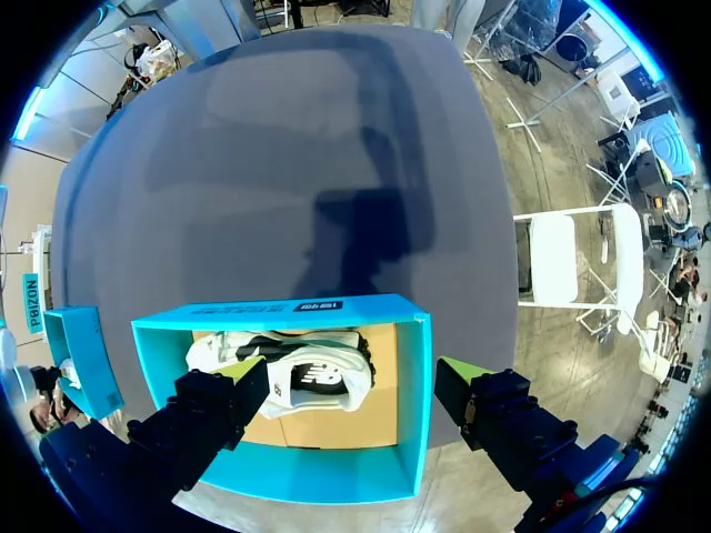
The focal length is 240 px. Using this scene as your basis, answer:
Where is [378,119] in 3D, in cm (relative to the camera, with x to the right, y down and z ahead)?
(4.2, -26.2, 34.0)

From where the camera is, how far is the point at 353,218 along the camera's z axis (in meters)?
0.345

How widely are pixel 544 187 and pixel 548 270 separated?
0.883m

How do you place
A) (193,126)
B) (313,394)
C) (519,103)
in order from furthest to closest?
1. (519,103)
2. (193,126)
3. (313,394)

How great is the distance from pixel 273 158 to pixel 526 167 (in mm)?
1586

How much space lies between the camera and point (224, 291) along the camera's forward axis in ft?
1.128

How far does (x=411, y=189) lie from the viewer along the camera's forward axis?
34.5 cm

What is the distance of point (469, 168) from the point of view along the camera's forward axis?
346 millimetres

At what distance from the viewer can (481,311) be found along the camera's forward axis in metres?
0.353

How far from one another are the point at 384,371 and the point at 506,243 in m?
0.303

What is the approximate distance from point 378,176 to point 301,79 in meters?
0.265

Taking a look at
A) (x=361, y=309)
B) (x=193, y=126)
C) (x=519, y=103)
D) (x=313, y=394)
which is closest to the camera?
(x=361, y=309)

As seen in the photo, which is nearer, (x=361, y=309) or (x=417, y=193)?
(x=361, y=309)

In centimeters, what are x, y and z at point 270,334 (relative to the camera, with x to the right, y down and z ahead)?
(-11.6, 8.8, 30.7)

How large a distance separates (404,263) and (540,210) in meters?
1.454

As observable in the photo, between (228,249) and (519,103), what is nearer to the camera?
(228,249)

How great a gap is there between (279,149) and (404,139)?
210 mm

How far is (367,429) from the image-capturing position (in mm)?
351

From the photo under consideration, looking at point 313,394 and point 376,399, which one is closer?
point 313,394

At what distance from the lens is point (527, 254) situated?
114.2 cm

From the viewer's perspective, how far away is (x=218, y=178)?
338 mm

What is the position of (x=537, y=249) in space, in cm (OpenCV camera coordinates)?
(74.5, -9.2, 73.7)

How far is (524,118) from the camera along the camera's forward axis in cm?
111.2
